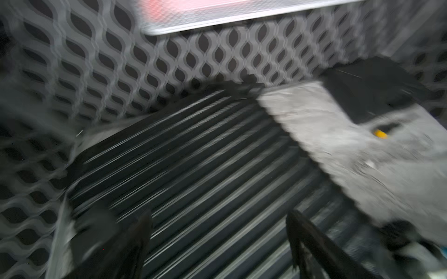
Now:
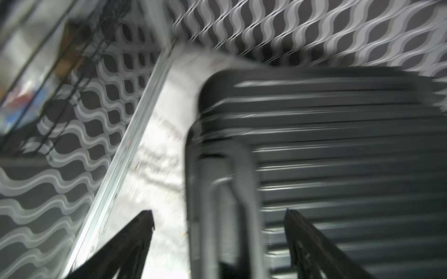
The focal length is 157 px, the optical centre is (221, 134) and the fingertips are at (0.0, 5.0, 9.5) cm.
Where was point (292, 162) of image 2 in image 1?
[145, 198]
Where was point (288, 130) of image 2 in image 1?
[135, 175]
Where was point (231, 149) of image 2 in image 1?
[90, 218]
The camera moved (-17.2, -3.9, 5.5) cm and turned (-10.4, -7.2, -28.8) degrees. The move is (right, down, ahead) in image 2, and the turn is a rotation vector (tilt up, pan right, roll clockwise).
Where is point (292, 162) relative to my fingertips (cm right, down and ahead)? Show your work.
Same point in image 1: (145, 198)
Lens distortion: small
With the camera's turn undone = (145, 198) rotated by (10.4, 7.2, 28.8) degrees = (157, 130)
Disparity in x = 157 - 292 = -135 px
Pixels from centre = 157 - 221 = -64 px
Depth = (focal length * move right - pixels from centre * move ahead) / disparity = (157 * (-17.2) - (-64) * 5.5) / (-135) = (-2700.4 - (-352)) / (-135) = -2348.4 / (-135) = 17.4 cm
Right of the camera: about 8.0 cm
Down from the camera: about 3.0 cm
Offset = (right, down, depth) - fingertips = (8.0, 3.0, 17.4) - (0.0, 5.0, 9.5) = (8.0, -2.0, 7.9) cm
Would the fingertips close on that exact spot? no
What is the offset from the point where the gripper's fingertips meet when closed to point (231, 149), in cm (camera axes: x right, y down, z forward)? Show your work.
Same point in image 1: (90, 218)
Lens distortion: small
With the camera's turn undone = (90, 218) rotated by (10.4, 7.2, 28.8) degrees = (110, 122)
Disparity in x = 110 - 231 = -121 px
Pixels from centre = 110 - 221 = -111 px
Depth = (focal length * move right - pixels from centre * move ahead) / disparity = (157 * (-17.2) - (-111) * 5.5) / (-121) = (-2700.4 - (-610.5)) / (-121) = -2089.9 / (-121) = 17.3 cm
Right of the camera = (x - centre x) * depth / focal length = (231 - 221) * 17.3 / 157 = 1.1 cm
Down from the camera = (y - centre y) * depth / focal length = (149 - 134) * 17.3 / 157 = 1.7 cm
Offset = (right, down, depth) - fingertips = (1.1, 1.7, 17.3) - (0.0, 5.0, 9.5) = (1.1, -3.3, 7.8) cm
Would the fingertips close on that exact spot? no
